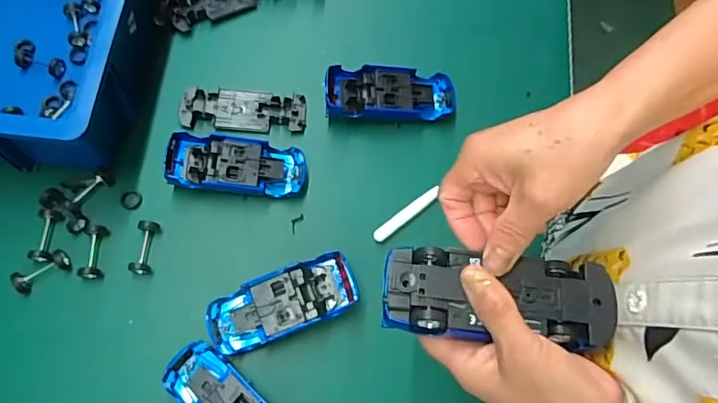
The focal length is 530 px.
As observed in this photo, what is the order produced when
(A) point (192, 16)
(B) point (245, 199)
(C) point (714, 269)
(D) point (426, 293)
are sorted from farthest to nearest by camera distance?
(A) point (192, 16) > (B) point (245, 199) > (D) point (426, 293) > (C) point (714, 269)

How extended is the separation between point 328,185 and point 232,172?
95mm

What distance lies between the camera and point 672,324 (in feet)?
0.920

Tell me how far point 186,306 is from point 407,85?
0.305 metres

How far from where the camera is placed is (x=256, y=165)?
1.626 ft

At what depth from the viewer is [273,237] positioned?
49.8 centimetres

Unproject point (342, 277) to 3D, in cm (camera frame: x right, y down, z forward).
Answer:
(-1.6, 6.7, 46.8)

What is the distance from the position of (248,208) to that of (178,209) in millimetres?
68

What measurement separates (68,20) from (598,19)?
152.3 cm

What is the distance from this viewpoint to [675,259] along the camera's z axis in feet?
0.951

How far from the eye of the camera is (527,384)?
0.946ft

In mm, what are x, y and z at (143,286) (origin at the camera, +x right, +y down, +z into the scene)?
(-202, 80, 478)

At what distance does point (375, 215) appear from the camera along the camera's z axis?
51.3cm

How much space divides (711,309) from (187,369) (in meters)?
0.371

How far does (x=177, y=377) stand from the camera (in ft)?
1.451

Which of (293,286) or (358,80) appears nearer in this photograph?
(293,286)

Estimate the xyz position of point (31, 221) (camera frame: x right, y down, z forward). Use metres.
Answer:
(-0.317, 0.020, 0.481)

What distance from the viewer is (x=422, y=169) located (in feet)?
1.780

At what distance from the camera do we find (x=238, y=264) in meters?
0.491

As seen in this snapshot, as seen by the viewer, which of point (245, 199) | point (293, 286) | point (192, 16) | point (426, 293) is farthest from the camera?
point (192, 16)

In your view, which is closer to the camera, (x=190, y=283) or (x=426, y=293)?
(x=426, y=293)

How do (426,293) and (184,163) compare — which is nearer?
(426,293)

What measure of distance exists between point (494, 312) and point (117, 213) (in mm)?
365
